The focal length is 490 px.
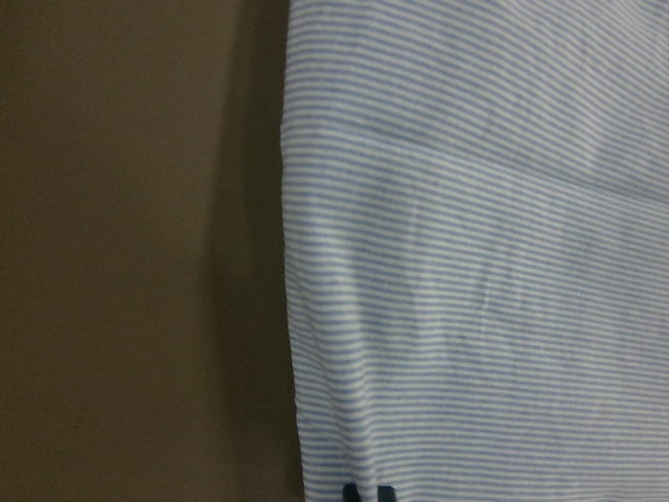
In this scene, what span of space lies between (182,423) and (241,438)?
0.019 metres

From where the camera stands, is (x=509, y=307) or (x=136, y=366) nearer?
(x=136, y=366)

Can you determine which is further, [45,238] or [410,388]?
[410,388]

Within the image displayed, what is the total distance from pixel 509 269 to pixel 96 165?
0.136 meters

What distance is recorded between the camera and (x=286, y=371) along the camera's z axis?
0.502 feet

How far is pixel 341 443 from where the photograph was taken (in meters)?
0.146

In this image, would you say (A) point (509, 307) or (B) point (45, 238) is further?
(A) point (509, 307)

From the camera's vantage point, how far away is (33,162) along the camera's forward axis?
0.422 feet

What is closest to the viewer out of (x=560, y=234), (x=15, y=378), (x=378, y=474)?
(x=15, y=378)

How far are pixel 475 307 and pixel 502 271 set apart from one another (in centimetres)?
1.7

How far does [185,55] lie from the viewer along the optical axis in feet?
0.458

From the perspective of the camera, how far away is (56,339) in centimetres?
13.2

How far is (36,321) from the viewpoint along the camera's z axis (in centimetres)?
13.0

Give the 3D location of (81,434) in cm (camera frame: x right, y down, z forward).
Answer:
(-7.1, 5.0, 13.5)

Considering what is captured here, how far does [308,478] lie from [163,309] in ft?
0.220

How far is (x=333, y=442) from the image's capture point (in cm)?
14.6

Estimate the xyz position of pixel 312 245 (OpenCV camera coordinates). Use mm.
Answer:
(-7, -2, 139)

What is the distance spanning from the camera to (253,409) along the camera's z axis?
15.0 centimetres

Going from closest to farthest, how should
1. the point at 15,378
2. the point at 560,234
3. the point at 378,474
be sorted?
the point at 15,378
the point at 378,474
the point at 560,234

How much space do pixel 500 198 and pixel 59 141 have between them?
0.451 ft

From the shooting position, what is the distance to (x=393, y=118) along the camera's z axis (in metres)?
0.148

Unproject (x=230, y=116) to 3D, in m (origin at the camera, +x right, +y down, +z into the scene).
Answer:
(-0.031, -0.041, 0.144)

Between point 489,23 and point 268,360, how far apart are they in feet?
0.420
